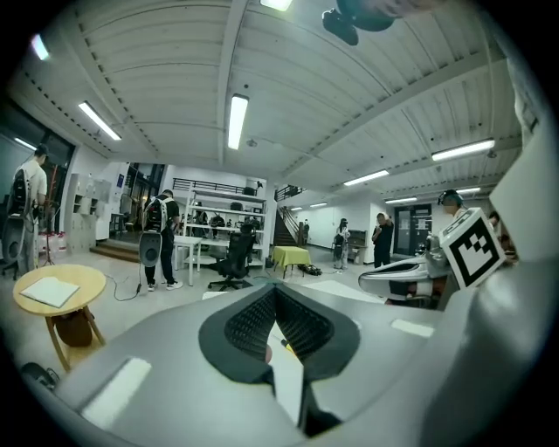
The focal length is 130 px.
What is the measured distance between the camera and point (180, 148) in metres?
2.660

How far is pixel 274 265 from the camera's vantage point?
143.77 inches

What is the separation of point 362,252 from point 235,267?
470.0 centimetres

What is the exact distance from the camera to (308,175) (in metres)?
3.933

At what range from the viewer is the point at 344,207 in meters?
5.346

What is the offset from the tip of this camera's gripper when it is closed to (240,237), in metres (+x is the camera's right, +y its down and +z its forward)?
(-0.518, 0.171, 1.733)

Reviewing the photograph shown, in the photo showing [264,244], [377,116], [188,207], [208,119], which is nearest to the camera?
[377,116]

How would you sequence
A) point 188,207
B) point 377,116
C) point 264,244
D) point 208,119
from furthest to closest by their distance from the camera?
1. point 264,244
2. point 188,207
3. point 208,119
4. point 377,116

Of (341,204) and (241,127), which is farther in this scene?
(341,204)

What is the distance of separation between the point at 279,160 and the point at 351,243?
412.8 cm

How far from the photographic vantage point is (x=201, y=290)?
1838 mm

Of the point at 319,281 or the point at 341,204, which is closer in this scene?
the point at 319,281

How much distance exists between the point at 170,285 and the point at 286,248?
7.978 ft

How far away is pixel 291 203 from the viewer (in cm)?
582.5

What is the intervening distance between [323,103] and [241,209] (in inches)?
107.60

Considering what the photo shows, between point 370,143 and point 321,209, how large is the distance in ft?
12.764

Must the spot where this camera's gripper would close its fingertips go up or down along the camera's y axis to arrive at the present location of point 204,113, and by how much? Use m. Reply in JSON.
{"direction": "up", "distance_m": 1.851}

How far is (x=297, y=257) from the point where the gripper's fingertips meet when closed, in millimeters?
2935

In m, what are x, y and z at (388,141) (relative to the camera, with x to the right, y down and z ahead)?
(2.139, -1.525, 1.833)

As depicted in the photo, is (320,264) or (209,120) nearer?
(209,120)

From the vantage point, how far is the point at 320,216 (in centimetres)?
579.1

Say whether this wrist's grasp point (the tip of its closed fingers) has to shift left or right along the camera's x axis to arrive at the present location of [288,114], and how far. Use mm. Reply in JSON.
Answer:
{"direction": "right", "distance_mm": 188}

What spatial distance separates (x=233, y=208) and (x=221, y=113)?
208.5 cm

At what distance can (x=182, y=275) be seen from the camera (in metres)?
2.185

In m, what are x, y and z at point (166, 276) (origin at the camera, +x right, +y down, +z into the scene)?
(-1.700, 0.853, 1.603)

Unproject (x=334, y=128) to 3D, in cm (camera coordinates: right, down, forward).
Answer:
(100.1, -160.9, 189.8)

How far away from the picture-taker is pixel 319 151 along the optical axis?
2437mm
